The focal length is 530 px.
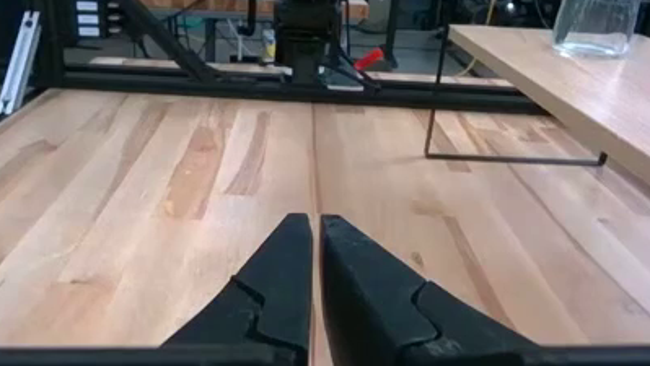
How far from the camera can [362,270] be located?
8.0cm

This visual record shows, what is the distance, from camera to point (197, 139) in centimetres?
59.4

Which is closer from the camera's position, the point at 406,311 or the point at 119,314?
the point at 406,311

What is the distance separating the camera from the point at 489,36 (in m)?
0.49

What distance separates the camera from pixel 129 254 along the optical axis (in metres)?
0.39

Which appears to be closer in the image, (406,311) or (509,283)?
(406,311)

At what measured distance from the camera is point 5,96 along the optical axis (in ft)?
2.02

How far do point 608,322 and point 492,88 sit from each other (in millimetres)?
485

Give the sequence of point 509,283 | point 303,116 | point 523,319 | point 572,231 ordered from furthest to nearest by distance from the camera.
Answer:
point 303,116 → point 572,231 → point 509,283 → point 523,319

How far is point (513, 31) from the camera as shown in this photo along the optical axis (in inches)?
20.60

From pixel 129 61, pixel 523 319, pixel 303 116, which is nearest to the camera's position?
pixel 523 319

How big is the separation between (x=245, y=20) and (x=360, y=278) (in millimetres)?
1657

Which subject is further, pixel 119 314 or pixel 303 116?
pixel 303 116

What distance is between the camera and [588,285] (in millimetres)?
412

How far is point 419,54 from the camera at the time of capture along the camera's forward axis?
3736 millimetres

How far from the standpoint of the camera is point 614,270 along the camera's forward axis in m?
0.43

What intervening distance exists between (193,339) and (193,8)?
1.69 metres

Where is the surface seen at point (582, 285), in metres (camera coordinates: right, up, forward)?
(0.187, -0.074, 0.411)

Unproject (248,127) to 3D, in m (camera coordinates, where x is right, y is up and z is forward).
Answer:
(-0.094, 0.068, 0.637)

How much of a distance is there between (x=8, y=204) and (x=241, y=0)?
130.3 centimetres

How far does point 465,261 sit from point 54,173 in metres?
0.38

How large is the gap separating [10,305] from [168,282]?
0.10m

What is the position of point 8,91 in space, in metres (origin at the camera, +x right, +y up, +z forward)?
(-0.394, 0.113, 0.621)
